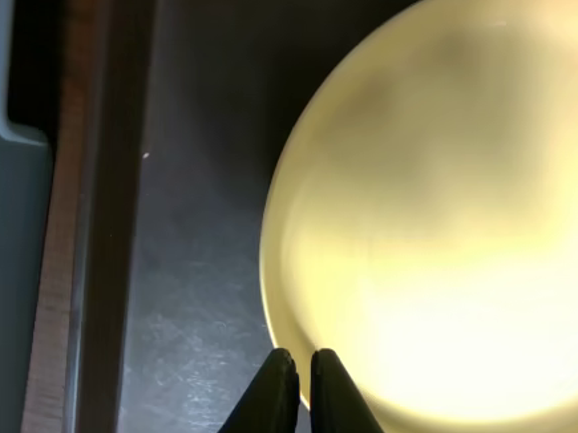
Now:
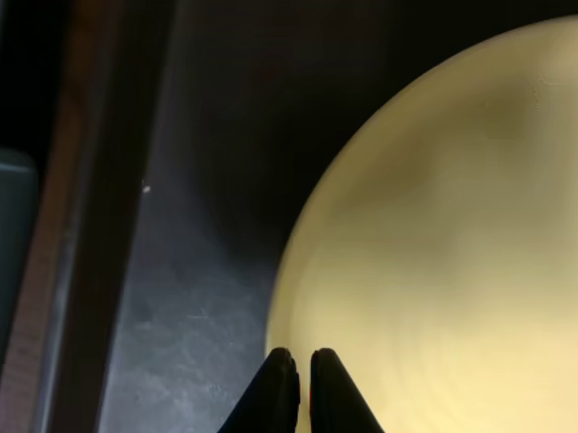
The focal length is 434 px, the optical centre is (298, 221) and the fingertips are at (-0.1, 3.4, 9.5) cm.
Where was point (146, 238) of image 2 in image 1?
[149, 197]
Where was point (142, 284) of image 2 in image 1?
[150, 238]
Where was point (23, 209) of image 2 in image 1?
[41, 180]
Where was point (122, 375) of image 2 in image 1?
[139, 321]
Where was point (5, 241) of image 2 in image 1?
[29, 209]
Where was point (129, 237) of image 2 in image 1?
[134, 197]
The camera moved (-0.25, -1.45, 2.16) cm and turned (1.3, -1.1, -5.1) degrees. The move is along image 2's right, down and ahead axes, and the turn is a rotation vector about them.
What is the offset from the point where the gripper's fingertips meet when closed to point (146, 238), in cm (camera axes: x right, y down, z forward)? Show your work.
Same point in image 1: (149, 197)
Lens distortion: small
With the camera's turn undone = (149, 197) rotated by (-1.3, 1.1, 5.1) degrees = (161, 194)
Disparity in y = 194 - 238 = -44 px
Pixels from centre = 194 - 221 = -27 px
Depth = (focal length * move down - pixels from centre * move ahead) / disparity = (434 * (-1.45) - (-27) * 2.16) / (-44) = (-629.3 - (-58.32)) / (-44) = -570.98 / (-44) = 13.0 cm
Right of the camera = (x - centre x) * depth / focal length = (146 - 298) * 13.0 / 434 = -4.6 cm
Down from the camera = (y - centre y) * depth / focal length = (238 - 221) * 13.0 / 434 = 0.5 cm
Offset = (right, down, depth) - fingertips = (-4.6, 0.5, 13.0) - (-0.1, 3.4, 9.5) = (-4.5, -2.9, 3.5) cm
Between the fingers? no
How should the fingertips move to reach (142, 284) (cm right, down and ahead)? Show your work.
Same point in image 1: (150, 238)
Lens distortion: small
With the camera's turn undone = (150, 238) rotated by (-1.3, 1.1, 5.1) degrees = (158, 235)
Disparity in y = 235 - 284 = -49 px
Pixels from centre = 235 - 221 = 14 px
Depth = (focal length * move down - pixels from centre * move ahead) / disparity = (434 * (-1.45) - 14 * 2.16) / (-49) = (-629.3 - 30.24) / (-49) = -659.54 / (-49) = 13.5 cm
Right of the camera = (x - centre x) * depth / focal length = (142 - 298) * 13.5 / 434 = -4.9 cm
Down from the camera = (y - centre y) * depth / focal length = (284 - 221) * 13.5 / 434 = 2.0 cm
Offset = (right, down, depth) - fingertips = (-4.9, 2.0, 13.5) - (-0.1, 3.4, 9.5) = (-4.8, -1.4, 4.0) cm
Between the fingers? no
